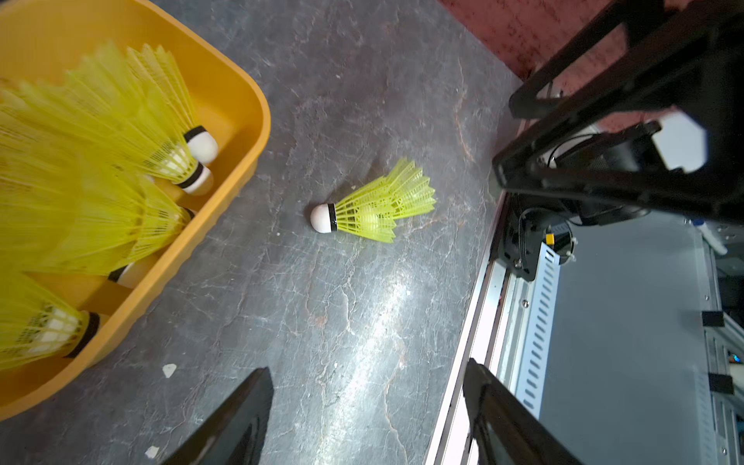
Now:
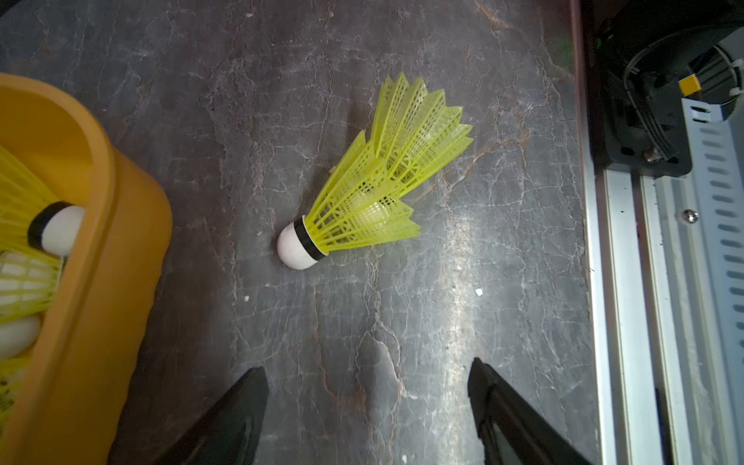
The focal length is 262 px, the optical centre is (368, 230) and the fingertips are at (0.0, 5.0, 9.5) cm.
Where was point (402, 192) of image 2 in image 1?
[389, 217]
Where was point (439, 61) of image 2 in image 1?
[431, 159]
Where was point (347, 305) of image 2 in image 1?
[334, 266]
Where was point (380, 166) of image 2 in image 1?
[386, 198]
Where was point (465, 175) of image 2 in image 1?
[423, 227]
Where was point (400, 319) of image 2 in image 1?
[361, 287]
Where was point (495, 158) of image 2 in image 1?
[442, 226]
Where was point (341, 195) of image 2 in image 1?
[362, 202]
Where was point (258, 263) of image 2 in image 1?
[292, 217]
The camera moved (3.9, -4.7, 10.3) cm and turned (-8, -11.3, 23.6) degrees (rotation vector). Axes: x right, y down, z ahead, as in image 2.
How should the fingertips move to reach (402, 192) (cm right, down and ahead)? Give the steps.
Same point in image 1: (389, 217)
Lens distortion: small
Corrected for the turn = (389, 217) rotated by (8, 11.3, -23.6) degrees = (427, 161)
Shift in y = 161 − 192 = -31 px
Pixels from centre = 161 − 230 = -69 px
Depth = (focal length × move down − pixels from centre × move ahead) / shift = (262 × (-4.7) − (-69) × 10.3) / (-31) = (-1231.4 − (-710.7)) / (-31) = -520.7 / (-31) = 16.8 cm
Right of the camera = (x − centre x) × depth / focal length = (402 − 368) × 16.8 / 262 = 2.2 cm
Down from the camera = (y − centre y) × depth / focal length = (192 − 230) × 16.8 / 262 = -2.4 cm
From the fingertips = (right, down, depth) − fingertips = (2.2, -2.4, 16.8) − (0.0, 5.0, 9.5) = (2.2, -7.4, 7.3) cm
Between the fingers? no
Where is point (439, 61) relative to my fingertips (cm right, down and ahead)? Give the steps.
Same point in image 1: (431, 159)
Lens distortion: small, but non-square pixels can throw off triangulation
Depth ≈ 21.2 cm
Right of the camera ≈ 5.8 cm
Down from the camera ≈ -12.8 cm
From the fingertips = (right, down, depth) − fingertips = (5.8, -12.8, 21.2) − (0.0, 5.0, 9.5) = (5.8, -17.8, 11.7) cm
Between the fingers? no
